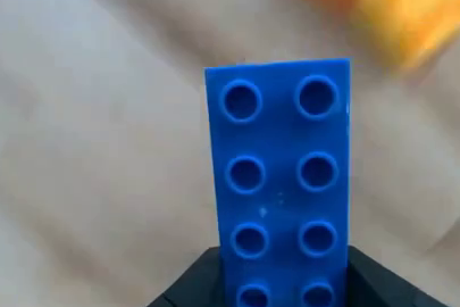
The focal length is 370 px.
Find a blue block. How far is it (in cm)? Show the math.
Position in the image: (277, 101)
Opposite edges: (214, 190), (347, 187)
Span in pixels = √((347 − 214)² + (190 − 187)²) = 133 px
Physical span ≈ 3.1 cm
Distance from the camera = focal length × physical span ÷ span in pixels = 370 × 3.1 ÷ 133 = 8.6 cm
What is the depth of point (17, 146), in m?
0.16
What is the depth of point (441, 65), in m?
0.14
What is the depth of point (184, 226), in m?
0.16
